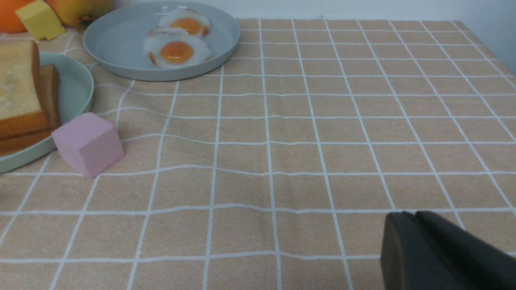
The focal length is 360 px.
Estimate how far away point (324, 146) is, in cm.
33.9
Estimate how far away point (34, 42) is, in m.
0.36
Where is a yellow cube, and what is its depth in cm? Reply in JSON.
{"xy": [38, 17], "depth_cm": 44.1}
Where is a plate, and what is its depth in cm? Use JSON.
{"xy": [115, 34], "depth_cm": 47.0}
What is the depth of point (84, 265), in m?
0.25
